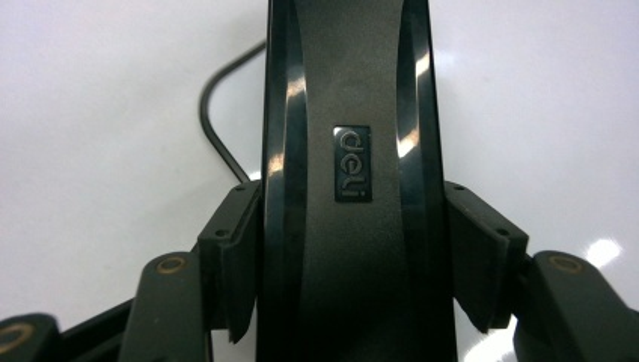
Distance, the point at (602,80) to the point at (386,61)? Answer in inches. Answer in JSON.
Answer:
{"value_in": 4.2}
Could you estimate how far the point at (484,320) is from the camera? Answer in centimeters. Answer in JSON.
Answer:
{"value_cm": 6.9}
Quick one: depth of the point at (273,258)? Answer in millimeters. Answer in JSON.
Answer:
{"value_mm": 78}
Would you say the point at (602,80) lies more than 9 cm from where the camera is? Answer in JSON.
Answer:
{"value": true}
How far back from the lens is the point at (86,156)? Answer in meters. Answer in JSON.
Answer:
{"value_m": 0.123}
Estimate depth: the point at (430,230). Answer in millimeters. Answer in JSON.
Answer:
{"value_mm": 82}
